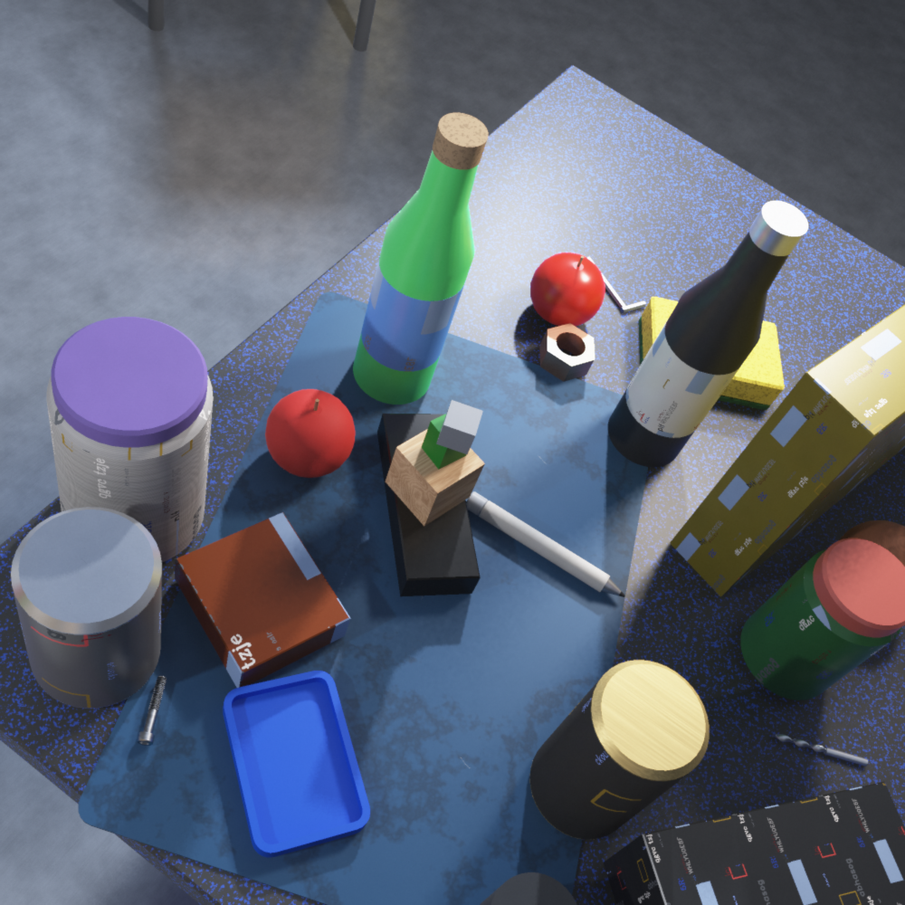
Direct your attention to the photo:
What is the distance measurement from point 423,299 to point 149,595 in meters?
0.266

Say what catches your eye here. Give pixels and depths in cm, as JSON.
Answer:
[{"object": "nut", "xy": [570, 343], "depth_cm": 85.6}]

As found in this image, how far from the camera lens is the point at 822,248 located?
3.332ft

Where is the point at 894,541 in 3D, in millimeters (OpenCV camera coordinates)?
(308, 62, 743)

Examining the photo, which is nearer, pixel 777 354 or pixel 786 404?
pixel 786 404

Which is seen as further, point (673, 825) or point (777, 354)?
point (777, 354)

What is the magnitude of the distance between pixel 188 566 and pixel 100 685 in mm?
92

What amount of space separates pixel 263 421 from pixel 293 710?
21.6cm

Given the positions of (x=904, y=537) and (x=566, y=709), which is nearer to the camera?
(x=566, y=709)

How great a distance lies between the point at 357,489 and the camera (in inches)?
29.25

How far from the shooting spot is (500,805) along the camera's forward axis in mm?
640

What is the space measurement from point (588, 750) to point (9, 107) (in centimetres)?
161.1

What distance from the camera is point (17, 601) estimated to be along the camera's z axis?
0.535 meters

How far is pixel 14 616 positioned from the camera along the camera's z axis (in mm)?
639

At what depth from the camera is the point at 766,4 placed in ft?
8.228

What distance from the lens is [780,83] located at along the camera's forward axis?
2.329 m

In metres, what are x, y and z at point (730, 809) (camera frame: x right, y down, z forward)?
(0.176, 0.226, 0.674)

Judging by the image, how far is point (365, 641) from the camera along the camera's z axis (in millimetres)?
680
